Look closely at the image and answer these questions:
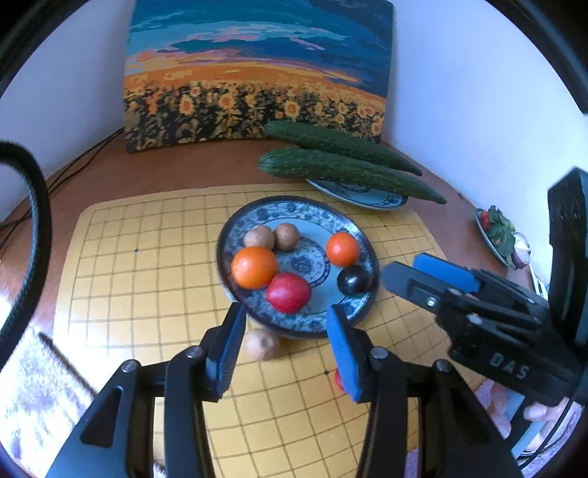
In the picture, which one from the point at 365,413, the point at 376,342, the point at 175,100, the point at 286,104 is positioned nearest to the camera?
the point at 365,413

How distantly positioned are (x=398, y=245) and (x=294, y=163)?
15.9 cm

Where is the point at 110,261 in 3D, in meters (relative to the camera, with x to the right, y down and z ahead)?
(-0.164, 0.010, 0.167)

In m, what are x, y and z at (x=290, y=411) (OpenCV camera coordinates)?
(0.004, 0.114, 0.130)

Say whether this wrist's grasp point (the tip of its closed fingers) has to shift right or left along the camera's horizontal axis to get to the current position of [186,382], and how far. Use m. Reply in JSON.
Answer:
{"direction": "left", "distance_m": 0.031}

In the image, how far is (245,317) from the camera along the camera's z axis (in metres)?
0.113

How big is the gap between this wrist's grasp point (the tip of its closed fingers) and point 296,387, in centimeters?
6.6

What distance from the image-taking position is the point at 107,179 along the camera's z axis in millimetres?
233

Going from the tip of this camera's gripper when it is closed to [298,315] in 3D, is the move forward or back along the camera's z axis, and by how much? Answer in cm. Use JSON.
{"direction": "forward", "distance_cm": 4.2}

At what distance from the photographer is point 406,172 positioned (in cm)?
36.6

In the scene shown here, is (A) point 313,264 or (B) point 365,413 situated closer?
(B) point 365,413

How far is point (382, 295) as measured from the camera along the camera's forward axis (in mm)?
205

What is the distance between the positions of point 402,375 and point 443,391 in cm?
1.7

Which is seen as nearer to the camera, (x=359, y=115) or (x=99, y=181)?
(x=99, y=181)

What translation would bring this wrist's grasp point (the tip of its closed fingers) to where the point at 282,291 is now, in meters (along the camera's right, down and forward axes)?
(-0.002, -0.006, 0.023)

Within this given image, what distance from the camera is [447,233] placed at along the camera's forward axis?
307 millimetres

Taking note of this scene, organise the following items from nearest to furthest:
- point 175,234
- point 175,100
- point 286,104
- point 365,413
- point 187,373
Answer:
1. point 187,373
2. point 365,413
3. point 175,234
4. point 175,100
5. point 286,104

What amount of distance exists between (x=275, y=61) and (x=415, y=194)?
0.980ft

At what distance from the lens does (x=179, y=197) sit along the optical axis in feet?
0.755

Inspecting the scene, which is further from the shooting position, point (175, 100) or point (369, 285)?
point (175, 100)

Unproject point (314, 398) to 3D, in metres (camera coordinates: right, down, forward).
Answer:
(0.022, 0.109, 0.139)

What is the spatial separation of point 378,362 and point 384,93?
503 mm

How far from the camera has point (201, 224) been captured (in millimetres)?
214

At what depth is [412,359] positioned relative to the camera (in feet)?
0.552

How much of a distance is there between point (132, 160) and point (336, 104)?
14.26 inches

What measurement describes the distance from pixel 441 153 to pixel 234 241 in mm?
531

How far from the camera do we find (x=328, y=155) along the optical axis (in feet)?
0.762
